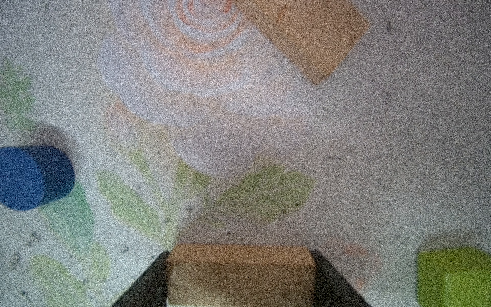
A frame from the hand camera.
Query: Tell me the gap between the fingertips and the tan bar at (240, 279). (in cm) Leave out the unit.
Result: 1.1
